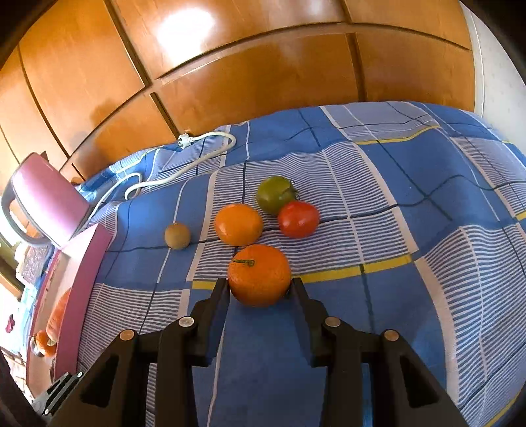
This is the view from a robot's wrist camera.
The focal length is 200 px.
Input: Suppose a half-photo thumbnail must include the kiwi. Which half, left or right, should it show?
Output: left
Input: If the kiwi and the green tomato at pixel x=274, y=194 swapped places, on which side of the green tomato at pixel x=274, y=194 would the kiwi then be in the image, right or left?
Output: right
Input: Is the sign of range_to(the kiwi) minus range_to(the stemmed orange at pixel x=260, y=274) negative or positive?
Output: positive
